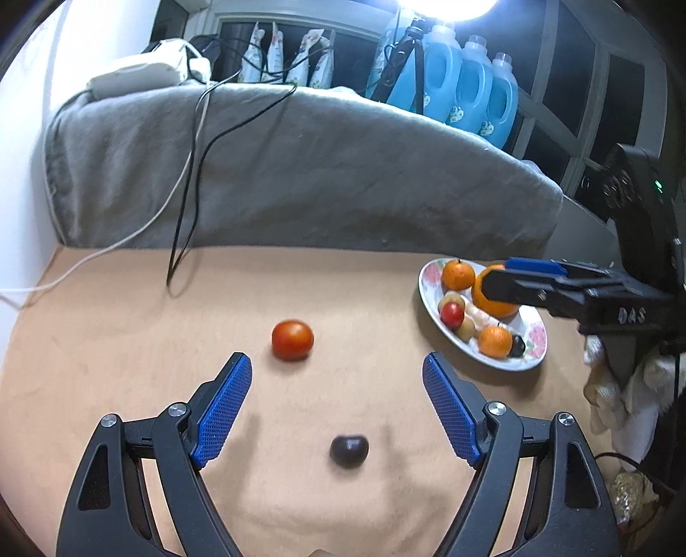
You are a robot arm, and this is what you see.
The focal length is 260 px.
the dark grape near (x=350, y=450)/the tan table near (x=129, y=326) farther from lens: tan table
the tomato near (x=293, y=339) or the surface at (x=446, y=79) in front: tomato near (x=293, y=339)
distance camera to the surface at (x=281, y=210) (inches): 11.3
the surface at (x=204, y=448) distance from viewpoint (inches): 2.4
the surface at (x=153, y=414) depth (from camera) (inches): 5.3
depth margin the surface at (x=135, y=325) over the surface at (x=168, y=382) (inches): 1.0
